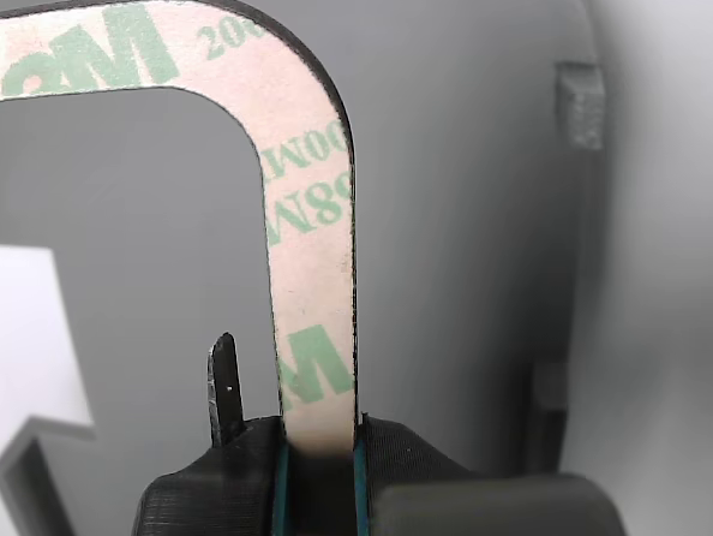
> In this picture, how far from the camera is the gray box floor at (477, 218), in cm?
about 19.2 centimetres
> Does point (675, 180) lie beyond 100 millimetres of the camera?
yes
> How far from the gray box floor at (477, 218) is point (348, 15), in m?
about 0.056 metres
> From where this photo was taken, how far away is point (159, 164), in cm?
about 20.5 centimetres
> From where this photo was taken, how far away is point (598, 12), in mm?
about 205 millimetres
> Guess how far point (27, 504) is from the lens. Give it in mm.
about 265 millimetres
